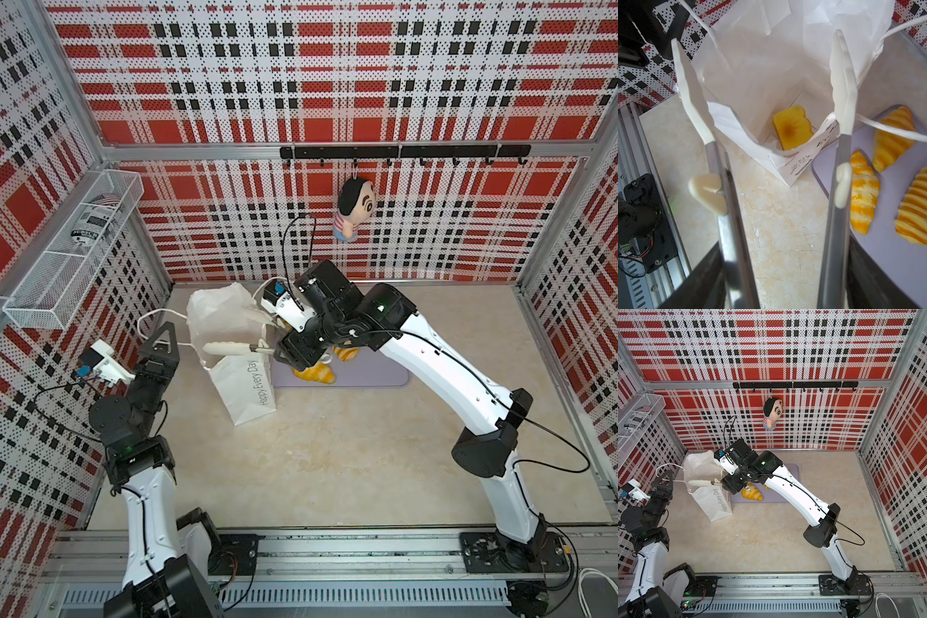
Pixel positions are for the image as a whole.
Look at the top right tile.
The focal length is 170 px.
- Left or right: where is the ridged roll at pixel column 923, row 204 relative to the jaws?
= right
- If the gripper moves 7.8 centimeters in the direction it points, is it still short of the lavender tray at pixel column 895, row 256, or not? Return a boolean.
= true
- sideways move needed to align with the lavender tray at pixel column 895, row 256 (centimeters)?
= right 21.6
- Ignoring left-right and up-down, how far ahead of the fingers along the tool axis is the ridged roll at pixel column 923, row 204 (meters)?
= 0.189
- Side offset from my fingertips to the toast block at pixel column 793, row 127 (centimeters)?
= right 1.8
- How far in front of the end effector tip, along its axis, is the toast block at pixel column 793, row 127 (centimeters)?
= 28.0
